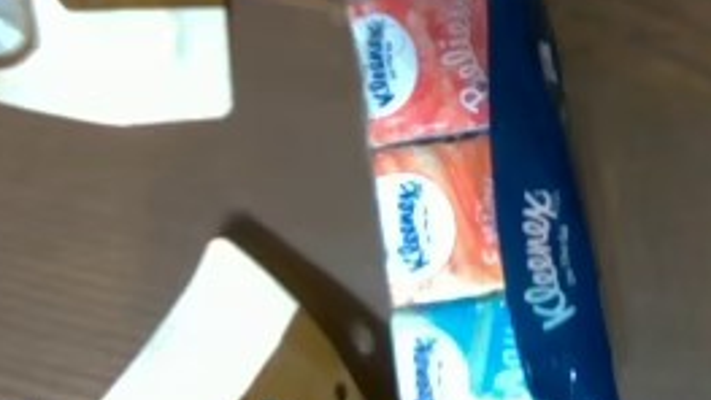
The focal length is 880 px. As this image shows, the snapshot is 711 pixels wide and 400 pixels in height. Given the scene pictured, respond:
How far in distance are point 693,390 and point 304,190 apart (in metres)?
0.174

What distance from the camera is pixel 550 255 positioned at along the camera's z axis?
0.938 feet

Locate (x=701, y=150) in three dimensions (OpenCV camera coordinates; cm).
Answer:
(14.0, -2.0, 34.0)

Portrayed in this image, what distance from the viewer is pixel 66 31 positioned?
35.0 centimetres

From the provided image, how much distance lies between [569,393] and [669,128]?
0.122 meters

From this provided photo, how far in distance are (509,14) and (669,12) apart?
94 mm

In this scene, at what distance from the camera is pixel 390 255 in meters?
0.295

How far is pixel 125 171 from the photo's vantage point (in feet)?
1.230

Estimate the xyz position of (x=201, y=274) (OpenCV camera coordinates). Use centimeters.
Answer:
(-5.9, 2.9, 35.6)

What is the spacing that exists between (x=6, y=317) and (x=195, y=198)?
0.090m

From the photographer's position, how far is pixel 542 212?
11.29 inches

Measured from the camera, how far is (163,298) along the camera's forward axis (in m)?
0.369

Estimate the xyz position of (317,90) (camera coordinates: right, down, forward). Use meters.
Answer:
(-0.015, -0.045, 0.365)

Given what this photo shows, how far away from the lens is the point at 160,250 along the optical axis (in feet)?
1.216

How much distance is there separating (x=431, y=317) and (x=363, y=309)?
68 mm

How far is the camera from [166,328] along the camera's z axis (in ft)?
1.199

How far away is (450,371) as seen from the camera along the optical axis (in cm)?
29.2

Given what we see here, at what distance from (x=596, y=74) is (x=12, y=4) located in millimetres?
230
